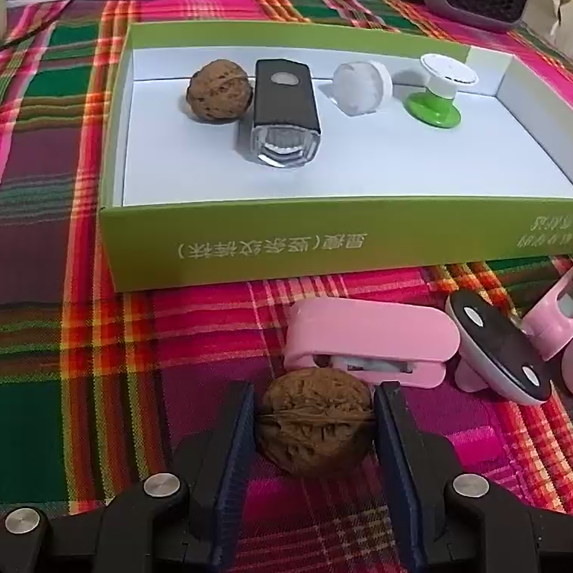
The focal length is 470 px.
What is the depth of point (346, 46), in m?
0.241
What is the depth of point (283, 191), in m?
0.186
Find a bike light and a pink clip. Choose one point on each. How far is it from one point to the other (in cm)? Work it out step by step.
Bike light: pixel (283, 118), depth ≈ 18.2 cm
Pink clip: pixel (565, 305), depth ≈ 14.7 cm
Offset across the image ≈ 12.4 cm
Depth offset = 18.2 − 14.7 = 3.5 cm
Straight-line distance = √(offset across the image² + depth offset²) = √(12.4² + 3.5²) = 12.9 cm
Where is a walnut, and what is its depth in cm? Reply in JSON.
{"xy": [312, 419], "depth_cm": 10.5}
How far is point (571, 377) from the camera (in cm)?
14.5
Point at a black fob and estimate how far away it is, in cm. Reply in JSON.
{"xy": [496, 353], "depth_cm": 12.7}
